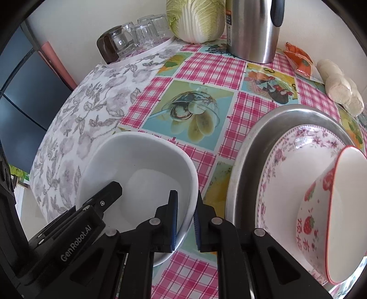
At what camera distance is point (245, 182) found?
0.10 meters

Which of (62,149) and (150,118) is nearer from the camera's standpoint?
(150,118)

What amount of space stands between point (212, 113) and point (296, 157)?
13.0 centimetres

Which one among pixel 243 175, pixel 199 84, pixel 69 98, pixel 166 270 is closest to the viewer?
pixel 243 175

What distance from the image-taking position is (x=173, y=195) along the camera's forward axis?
109 mm

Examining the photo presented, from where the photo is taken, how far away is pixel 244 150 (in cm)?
10.9

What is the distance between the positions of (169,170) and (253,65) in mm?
289

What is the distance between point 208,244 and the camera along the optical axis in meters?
0.07

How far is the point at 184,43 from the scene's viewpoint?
30.9cm

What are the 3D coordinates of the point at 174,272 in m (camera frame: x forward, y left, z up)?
(0.127, 0.010, -0.134)

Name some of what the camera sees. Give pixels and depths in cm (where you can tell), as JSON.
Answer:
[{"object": "plain white bowl", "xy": [142, 165], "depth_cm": 16.1}, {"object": "cabbage", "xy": [195, 18]}, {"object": "orange packet", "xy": [297, 57]}, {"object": "steel thermos jug", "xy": [252, 30]}, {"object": "strawberry-patterned bowl", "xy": [314, 218]}, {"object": "floral plate", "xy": [286, 160], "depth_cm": 11.8}]

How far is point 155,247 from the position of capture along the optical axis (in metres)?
0.07

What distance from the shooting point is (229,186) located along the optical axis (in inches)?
3.96

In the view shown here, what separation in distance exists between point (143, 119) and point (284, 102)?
244 millimetres

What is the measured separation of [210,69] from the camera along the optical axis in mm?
235

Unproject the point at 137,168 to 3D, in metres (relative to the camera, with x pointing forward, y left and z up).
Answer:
(0.162, 0.055, -0.012)

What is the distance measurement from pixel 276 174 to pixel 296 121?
0.212 feet

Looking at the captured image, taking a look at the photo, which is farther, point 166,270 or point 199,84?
point 199,84
